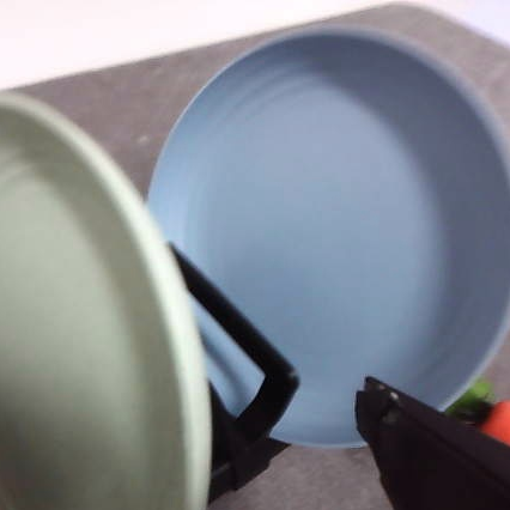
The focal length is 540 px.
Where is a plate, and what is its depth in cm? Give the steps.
Position in the image: (338, 182)
Edge pixels: (260, 48), (450, 401)
Apparent size = √((450 − 260)² + (401 − 48)²) = 401 px
Actual size ≈ 20.3 cm
Depth = focal length × actual size ÷ apparent size = 540 × 20.3 ÷ 401 = 27.3 cm
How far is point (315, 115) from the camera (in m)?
0.292
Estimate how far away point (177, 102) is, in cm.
58.3
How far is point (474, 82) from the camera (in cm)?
67.7
